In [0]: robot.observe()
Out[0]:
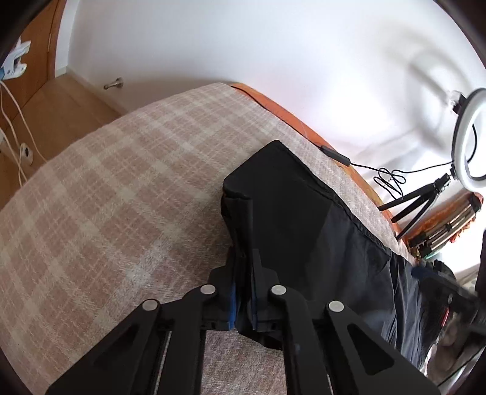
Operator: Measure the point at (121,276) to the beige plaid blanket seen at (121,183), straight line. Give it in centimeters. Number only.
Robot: 7.4
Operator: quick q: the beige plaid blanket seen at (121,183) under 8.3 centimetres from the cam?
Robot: No.
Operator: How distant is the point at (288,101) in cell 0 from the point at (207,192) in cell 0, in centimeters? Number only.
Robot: 33.7
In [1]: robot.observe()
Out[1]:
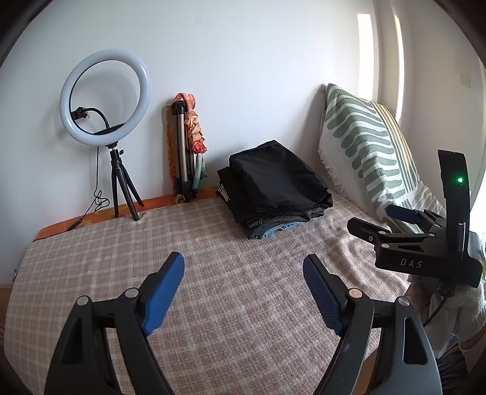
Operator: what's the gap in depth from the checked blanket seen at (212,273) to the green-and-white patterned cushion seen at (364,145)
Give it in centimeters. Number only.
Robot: 19.3
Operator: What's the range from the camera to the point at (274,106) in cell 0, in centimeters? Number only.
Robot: 36.5
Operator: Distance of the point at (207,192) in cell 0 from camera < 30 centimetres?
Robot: Yes.
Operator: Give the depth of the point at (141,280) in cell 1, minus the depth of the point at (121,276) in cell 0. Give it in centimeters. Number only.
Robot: 21.6
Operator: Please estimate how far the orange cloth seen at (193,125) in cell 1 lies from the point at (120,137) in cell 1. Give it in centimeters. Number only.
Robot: 20.3
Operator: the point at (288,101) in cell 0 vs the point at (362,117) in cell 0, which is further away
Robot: point at (288,101) in cell 0
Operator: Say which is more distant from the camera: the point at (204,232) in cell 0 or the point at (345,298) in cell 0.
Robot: point at (345,298) in cell 0
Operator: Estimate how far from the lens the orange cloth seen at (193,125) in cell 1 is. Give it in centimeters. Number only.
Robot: 47.0
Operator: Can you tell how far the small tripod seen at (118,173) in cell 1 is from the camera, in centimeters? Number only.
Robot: 42.0
